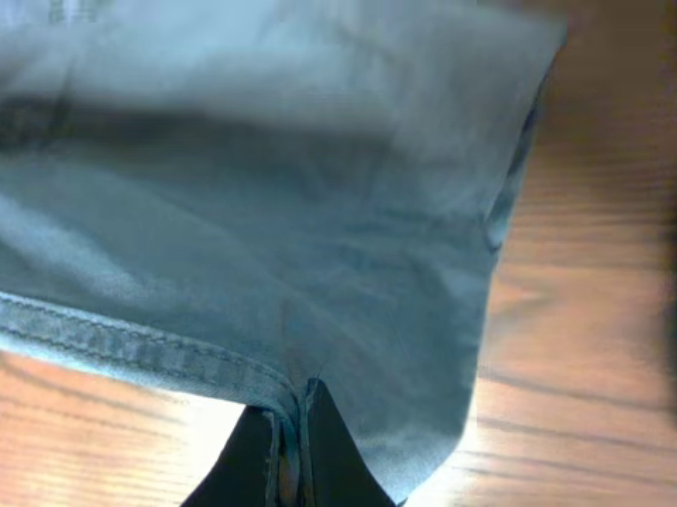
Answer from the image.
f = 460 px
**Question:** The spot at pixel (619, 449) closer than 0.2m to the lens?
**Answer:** No.

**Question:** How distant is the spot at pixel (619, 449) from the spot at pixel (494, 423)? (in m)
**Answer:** 0.061m.

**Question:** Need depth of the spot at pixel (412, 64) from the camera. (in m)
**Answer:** 0.259m.

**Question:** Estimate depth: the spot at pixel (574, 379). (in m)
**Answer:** 0.253m.

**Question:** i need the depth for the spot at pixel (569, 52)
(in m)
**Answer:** 0.255m.

